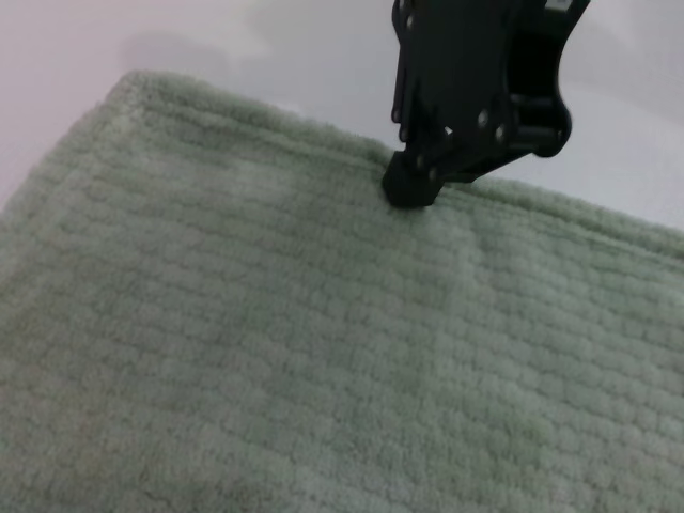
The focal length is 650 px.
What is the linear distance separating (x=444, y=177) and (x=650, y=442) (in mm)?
114

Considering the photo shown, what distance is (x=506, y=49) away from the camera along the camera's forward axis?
18.2cm

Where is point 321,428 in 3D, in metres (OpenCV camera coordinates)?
(-0.004, 0.055, 0.214)

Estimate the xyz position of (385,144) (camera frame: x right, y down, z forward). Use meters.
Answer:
(0.023, -0.051, 0.291)

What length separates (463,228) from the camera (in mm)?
267

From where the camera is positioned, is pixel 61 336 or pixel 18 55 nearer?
pixel 61 336

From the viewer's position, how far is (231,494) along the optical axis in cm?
20.0

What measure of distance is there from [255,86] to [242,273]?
11.0cm

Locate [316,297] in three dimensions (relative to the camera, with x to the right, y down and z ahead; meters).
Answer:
(-0.007, 0.014, 0.242)

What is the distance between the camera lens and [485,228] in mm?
268

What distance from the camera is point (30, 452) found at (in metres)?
0.202

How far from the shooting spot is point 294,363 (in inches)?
8.90

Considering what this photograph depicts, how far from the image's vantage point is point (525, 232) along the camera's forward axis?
268mm

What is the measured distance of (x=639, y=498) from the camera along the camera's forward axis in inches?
8.31

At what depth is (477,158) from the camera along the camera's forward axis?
0.204 meters

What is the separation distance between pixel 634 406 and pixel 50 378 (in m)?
0.198

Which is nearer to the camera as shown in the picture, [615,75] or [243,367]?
[243,367]

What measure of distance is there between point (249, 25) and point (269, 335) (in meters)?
0.182

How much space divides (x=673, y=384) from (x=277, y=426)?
0.142m

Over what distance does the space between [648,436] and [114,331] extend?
0.186 metres

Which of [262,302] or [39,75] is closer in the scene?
[262,302]
